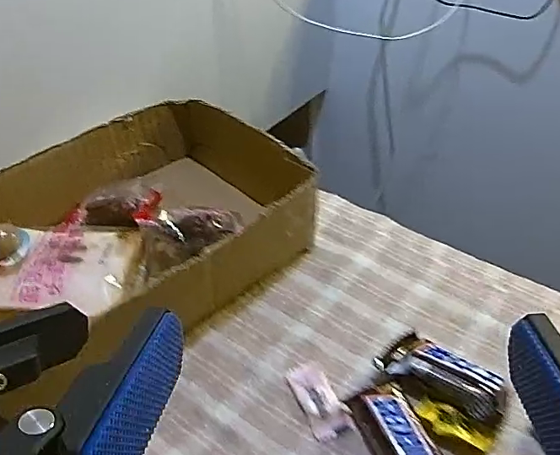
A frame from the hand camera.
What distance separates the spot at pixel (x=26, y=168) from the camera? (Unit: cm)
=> 35.3 cm.
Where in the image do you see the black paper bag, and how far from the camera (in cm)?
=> Can't see any black paper bag.
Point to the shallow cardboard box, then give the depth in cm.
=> (x=255, y=240), 30.8 cm
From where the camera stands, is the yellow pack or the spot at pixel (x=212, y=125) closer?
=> The yellow pack.
